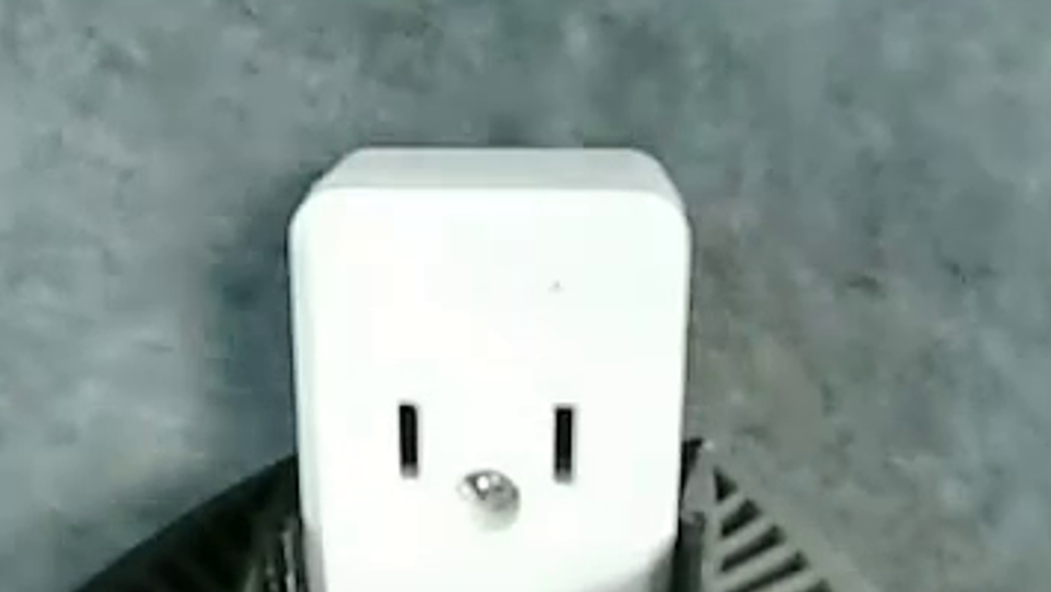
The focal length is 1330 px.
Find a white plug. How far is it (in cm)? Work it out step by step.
Location: (489, 294)
Endpoints: (300, 451), (676, 451)
Apparent size = 676 − 300 = 376 px
Real size ≈ 3.1 cm
Distance = focal length × real size / apparent size = 1330 × 3.1 / 376 = 11.0 cm
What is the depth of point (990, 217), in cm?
11.7
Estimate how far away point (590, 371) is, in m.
0.11
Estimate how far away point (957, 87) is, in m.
0.11
